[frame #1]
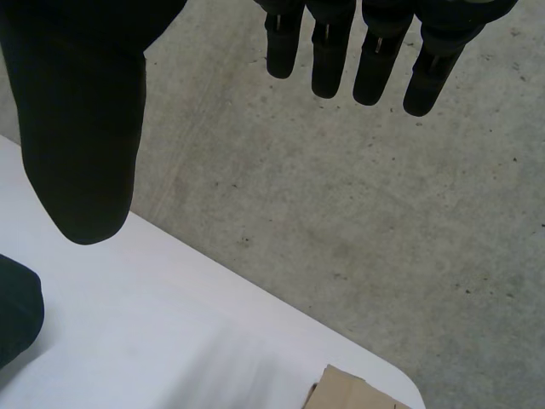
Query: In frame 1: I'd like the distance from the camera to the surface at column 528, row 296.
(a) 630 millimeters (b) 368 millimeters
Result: a
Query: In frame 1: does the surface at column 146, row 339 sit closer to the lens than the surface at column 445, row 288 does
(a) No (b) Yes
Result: b
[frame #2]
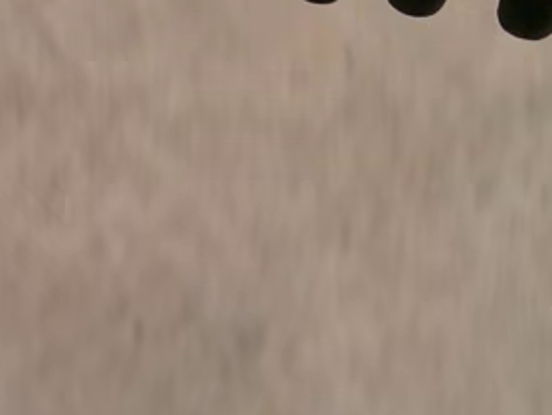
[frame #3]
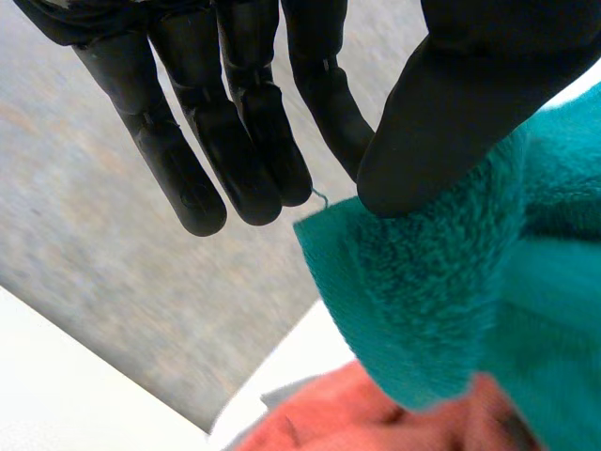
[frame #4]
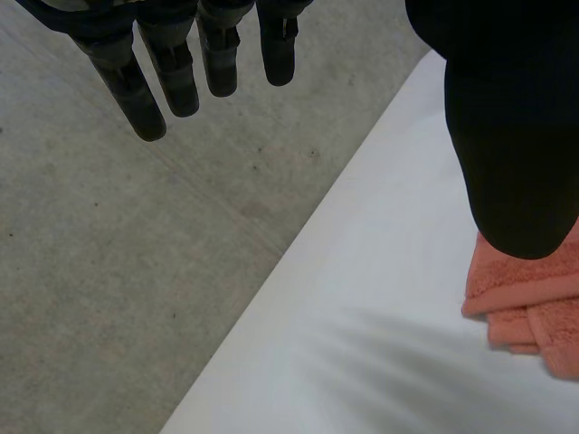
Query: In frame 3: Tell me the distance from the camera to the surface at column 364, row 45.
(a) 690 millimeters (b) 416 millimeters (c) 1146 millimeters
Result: a
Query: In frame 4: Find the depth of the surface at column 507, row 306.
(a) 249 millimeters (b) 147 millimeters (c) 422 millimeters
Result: a
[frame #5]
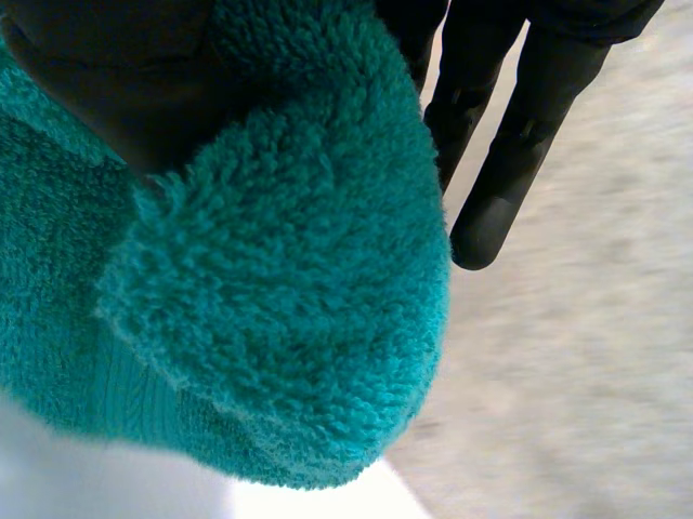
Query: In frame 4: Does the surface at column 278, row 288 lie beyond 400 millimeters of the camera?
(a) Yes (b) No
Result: a
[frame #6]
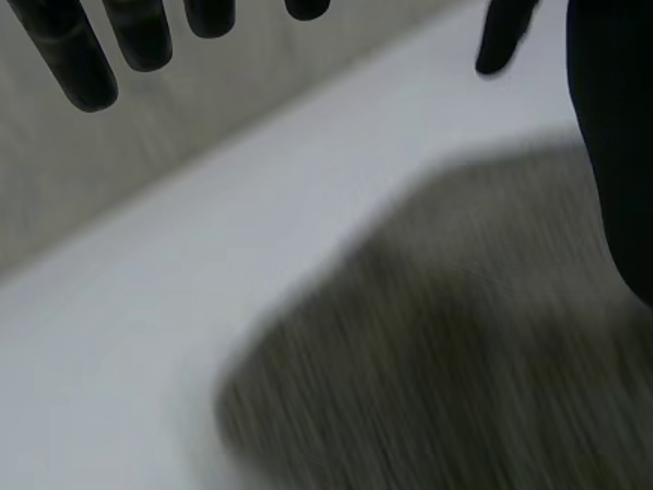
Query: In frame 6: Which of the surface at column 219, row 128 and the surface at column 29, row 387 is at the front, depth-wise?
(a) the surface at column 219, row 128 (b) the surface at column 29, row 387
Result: b
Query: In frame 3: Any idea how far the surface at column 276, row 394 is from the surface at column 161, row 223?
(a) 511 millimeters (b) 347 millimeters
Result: b
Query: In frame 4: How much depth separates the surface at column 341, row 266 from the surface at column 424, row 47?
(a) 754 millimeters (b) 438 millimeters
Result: b
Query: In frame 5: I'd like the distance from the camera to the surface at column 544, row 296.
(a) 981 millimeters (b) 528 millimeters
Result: b
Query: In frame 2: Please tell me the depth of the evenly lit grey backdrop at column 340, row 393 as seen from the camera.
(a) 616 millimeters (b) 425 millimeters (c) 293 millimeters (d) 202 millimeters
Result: a
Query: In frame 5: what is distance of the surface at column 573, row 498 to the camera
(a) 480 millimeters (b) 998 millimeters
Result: a
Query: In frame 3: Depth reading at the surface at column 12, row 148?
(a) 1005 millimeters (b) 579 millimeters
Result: b
